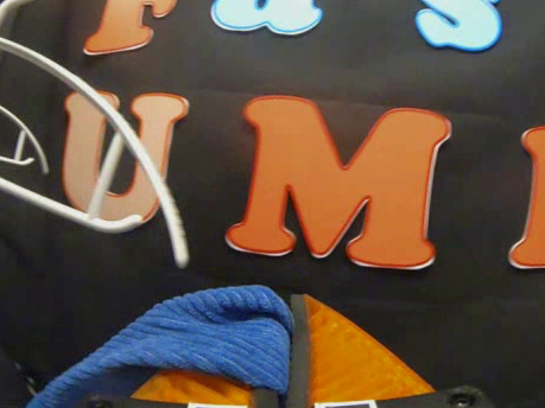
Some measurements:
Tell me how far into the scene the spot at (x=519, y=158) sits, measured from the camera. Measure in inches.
22.3 inches.
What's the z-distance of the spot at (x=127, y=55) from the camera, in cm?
65.1 centimeters.
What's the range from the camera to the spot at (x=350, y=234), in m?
0.602 meters.
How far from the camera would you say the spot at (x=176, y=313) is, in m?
0.124 meters.
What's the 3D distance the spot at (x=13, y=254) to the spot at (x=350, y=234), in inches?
27.6 inches.
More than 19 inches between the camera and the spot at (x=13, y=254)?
Yes.
